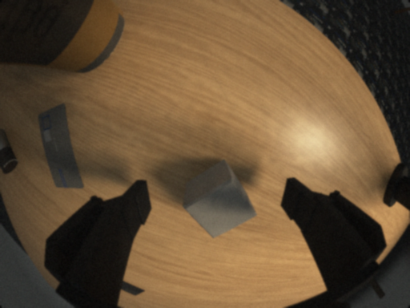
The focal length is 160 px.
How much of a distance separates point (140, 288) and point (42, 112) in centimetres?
29.4

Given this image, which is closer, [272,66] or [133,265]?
[272,66]

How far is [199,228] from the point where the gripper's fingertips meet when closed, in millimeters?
57

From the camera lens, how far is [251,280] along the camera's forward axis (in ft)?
0.59

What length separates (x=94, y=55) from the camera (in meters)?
0.07

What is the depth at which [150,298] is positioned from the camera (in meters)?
0.20

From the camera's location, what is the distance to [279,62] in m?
0.10

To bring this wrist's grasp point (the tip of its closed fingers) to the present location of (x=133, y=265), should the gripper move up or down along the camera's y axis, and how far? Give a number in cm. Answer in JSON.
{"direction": "down", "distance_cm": 12.4}

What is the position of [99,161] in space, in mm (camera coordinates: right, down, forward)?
(-93, 7, 117)

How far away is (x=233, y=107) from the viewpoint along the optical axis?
10.8cm

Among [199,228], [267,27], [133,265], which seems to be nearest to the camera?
[267,27]

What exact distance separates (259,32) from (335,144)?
0.12 m

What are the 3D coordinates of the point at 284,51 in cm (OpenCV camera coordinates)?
(6.2, -8.0, 9.5)

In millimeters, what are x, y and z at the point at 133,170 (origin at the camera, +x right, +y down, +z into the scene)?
(-59, 13, 120)

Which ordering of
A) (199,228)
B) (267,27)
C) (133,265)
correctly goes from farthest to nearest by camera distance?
1. (133,265)
2. (199,228)
3. (267,27)

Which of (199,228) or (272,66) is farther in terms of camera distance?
(199,228)

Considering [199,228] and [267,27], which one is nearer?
[267,27]

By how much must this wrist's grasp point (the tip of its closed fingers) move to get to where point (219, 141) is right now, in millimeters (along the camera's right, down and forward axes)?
(1, -37, 11)

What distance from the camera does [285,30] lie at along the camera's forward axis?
89 mm

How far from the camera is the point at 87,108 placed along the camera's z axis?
0.338ft

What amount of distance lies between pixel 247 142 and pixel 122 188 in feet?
0.37

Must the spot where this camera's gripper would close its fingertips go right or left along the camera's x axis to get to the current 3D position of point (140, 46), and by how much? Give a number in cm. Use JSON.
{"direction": "left", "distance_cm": 5.7}

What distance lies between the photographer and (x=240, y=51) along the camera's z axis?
95 mm

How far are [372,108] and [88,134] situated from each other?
30.1 centimetres

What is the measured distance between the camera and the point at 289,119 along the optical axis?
4.37 inches

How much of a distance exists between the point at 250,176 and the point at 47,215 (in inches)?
11.26
